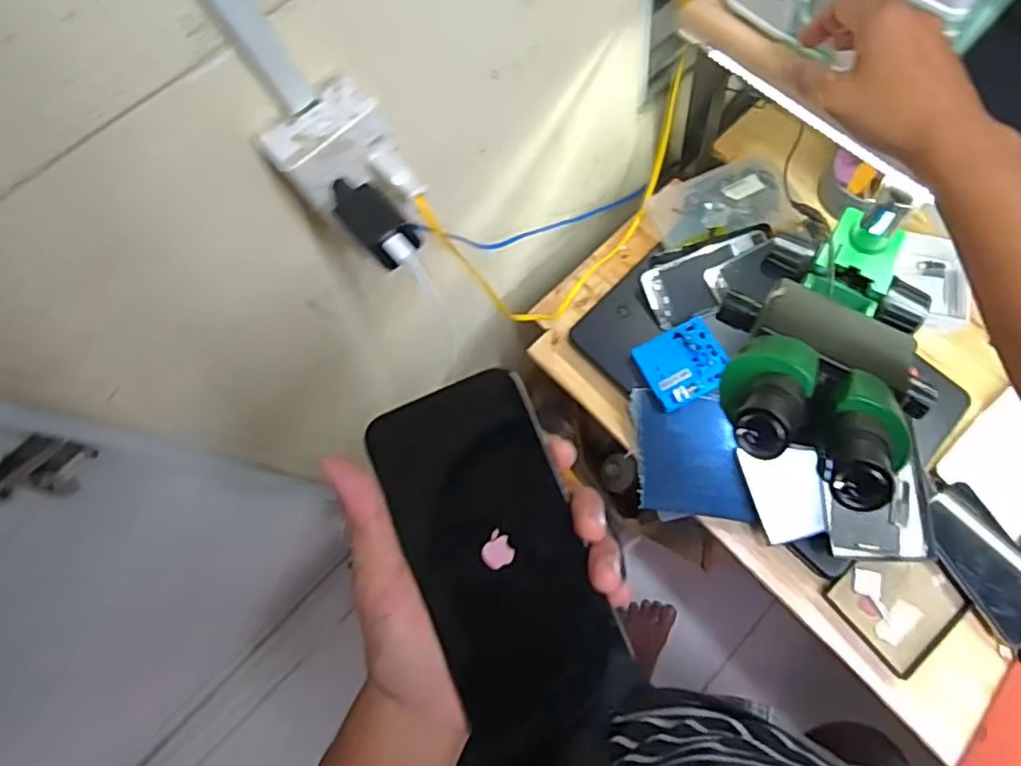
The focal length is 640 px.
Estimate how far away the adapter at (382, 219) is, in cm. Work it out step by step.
Opposite edges: (335, 181), (410, 258)
Actual span ≈ 7.0 cm
Apparent span = √((410 - 335)² + (258 - 181)²) = 107 px
Depth = focal length · actual span / apparent span = 640 · 7.0 / 107 = 41.9 cm
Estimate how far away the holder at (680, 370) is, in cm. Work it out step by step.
Opposite edges: (646, 387), (721, 344)
Actual span ≈ 9.7 cm
Apparent span = √((721 - 646)² + (387 - 344)²) = 86 px
Depth = focal length · actual span / apparent span = 640 · 9.7 / 86 = 72.2 cm
